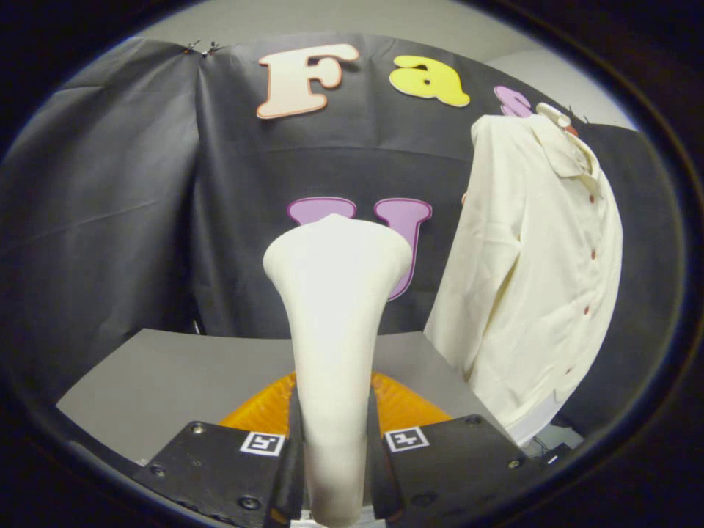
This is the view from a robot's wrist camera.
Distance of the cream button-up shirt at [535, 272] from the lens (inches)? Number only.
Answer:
8.3
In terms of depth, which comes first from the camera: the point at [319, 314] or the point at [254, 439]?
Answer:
point at [254, 439]
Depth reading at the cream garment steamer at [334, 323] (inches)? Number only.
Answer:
4.4
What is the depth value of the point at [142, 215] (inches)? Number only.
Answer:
12.8
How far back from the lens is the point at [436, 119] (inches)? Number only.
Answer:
18.9
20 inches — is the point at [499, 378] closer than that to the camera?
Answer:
yep
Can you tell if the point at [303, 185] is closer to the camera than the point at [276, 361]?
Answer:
nope
